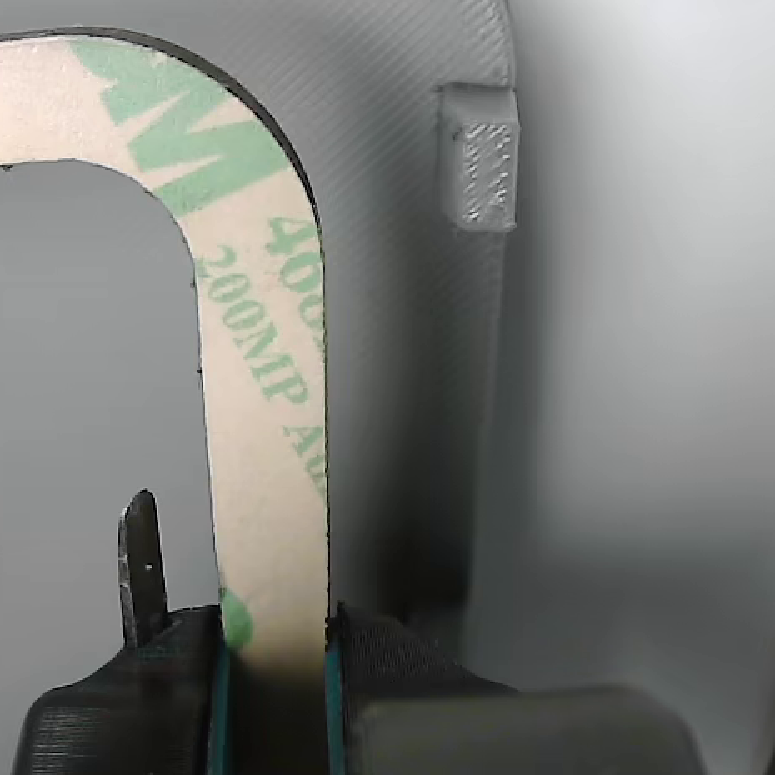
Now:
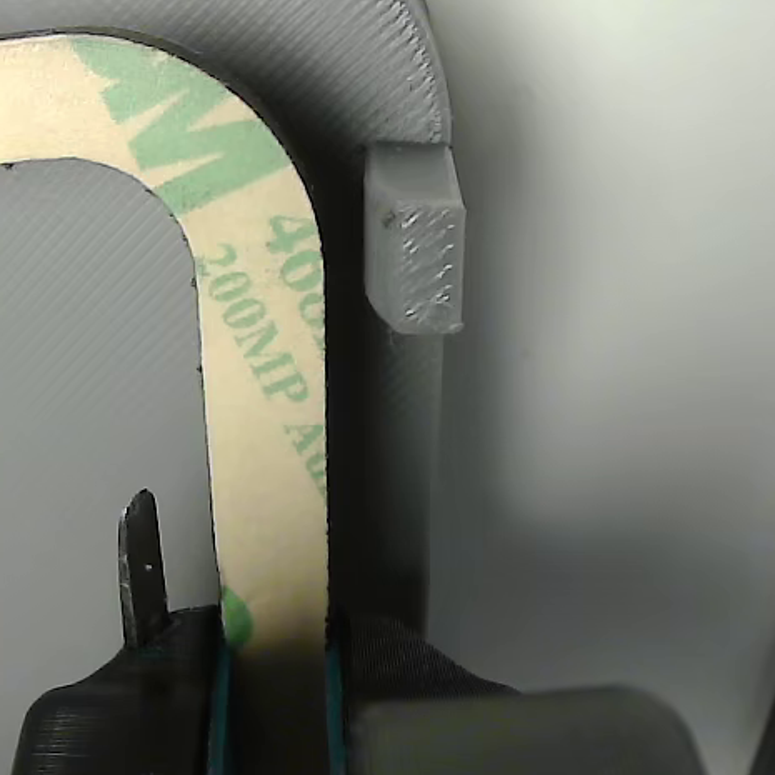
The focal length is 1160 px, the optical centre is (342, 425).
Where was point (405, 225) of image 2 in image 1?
[470, 136]
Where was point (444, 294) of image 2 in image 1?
[500, 196]
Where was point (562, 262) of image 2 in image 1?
[618, 224]
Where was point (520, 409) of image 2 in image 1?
[577, 358]
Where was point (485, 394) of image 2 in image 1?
[545, 342]
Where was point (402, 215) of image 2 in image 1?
[467, 128]
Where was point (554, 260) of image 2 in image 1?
[610, 222]
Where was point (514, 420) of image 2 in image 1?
[570, 369]
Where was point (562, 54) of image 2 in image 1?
[622, 37]
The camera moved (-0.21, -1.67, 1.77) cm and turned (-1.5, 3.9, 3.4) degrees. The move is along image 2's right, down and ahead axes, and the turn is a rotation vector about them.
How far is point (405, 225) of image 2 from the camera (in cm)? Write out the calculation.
In image 1: (470, 136)
Lens distortion: too large to triangulate
Estimated depth: about 10.1 cm
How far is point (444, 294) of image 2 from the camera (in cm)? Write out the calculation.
In image 1: (500, 196)
Lens distortion: small
Without the rotation = (500, 196) rotated by (1.5, -3.9, -3.4) degrees = (406, 159)
Parallax in y = 159 - 294 = -135 px
Pixels from centre = 159 - 425 = -266 px
Depth = (focal length * move down - pixels from centre * move ahead) / parallax = (1160 * (-1.67) - (-266) * 1.77) / (-135) = (-1937.2 - (-470.82)) / (-135) = -1466.38 / (-135) = 10.9 cm
